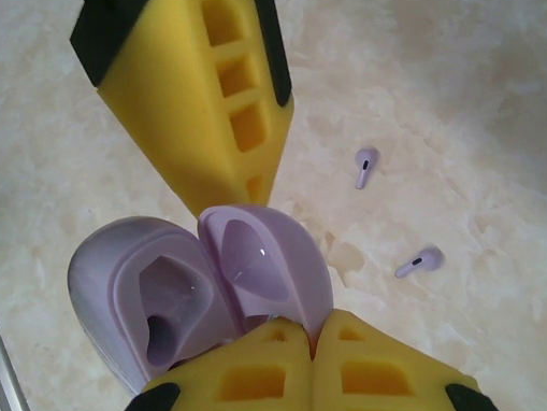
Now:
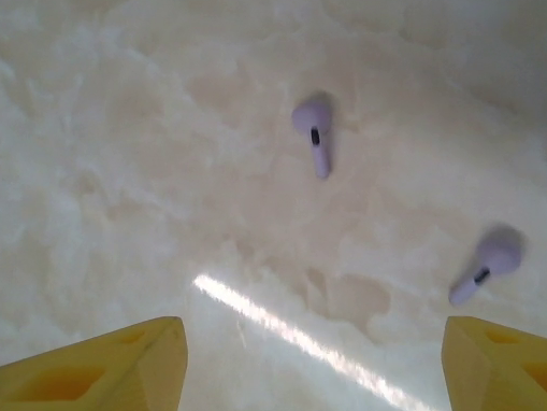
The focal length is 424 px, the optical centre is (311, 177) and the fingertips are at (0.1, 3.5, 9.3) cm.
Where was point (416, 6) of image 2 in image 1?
[436, 132]
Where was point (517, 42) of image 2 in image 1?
[475, 168]
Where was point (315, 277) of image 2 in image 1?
[329, 237]
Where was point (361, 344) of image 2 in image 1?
[337, 284]
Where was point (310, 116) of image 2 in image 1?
[367, 155]
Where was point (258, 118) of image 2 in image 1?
[338, 148]
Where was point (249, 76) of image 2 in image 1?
[343, 127]
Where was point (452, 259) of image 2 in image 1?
[404, 255]
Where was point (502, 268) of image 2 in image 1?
[428, 264]
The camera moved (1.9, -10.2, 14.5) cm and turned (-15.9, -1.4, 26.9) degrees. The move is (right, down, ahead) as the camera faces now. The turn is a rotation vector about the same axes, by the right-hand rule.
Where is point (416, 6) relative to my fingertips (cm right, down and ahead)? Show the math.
Match in image 1: (436, 132)
Lens distortion: small
With the camera's turn undone = (436, 132) rotated by (15.9, 1.4, -26.9) degrees = (393, -52)
Disparity in y = -52 − 6 = -58 px
Pixels from centre = -52 − 177 = -229 px
Depth = (focal length × move down − pixels from centre × move ahead) ÷ disparity = (424 × (-10.2) − (-229) × 14.5) ÷ (-58) = (-4324.8 − (-3320.5)) ÷ (-58) = -1004.3 ÷ (-58) = 17.3 cm
Right of the camera = (x − centre x) × depth ÷ focal length = (416 − 311) × 17.3 ÷ 424 = 4.3 cm
Down from the camera = (y − centre y) × depth ÷ focal length = (6 − 177) × 17.3 ÷ 424 = -7.0 cm
Offset = (right, down, depth) − fingertips = (4.3, -7.0, 17.3) − (0.1, 3.5, 9.3) = (4.2, -10.5, 8.0) cm
If I closed now, would that point be between the fingertips? no
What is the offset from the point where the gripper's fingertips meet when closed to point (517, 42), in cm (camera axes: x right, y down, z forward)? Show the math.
Match in image 1: (475, 168)
Lens distortion: small
With the camera's turn undone = (475, 168) rotated by (15.9, 1.4, -26.9) degrees = (447, -34)
Disparity in y = -34 − 42 = -76 px
Pixels from centre = -34 − 177 = -211 px
Depth = (focal length × move down − pixels from centre × move ahead) ÷ disparity = (424 × (-10.2) − (-211) × 14.5) ÷ (-76) = (-4324.8 − (-3059.5)) ÷ (-76) = -1265.3 ÷ (-76) = 16.6 cm
Right of the camera = (x − centre x) × depth ÷ focal length = (517 − 311) × 16.6 ÷ 424 = 8.1 cm
Down from the camera = (y − centre y) × depth ÷ focal length = (42 − 177) × 16.6 ÷ 424 = -5.3 cm
Offset = (right, down, depth) − fingertips = (8.1, -5.3, 16.6) − (0.1, 3.5, 9.3) = (8.0, -8.8, 7.3) cm
If I closed now, would that point be between the fingertips? no
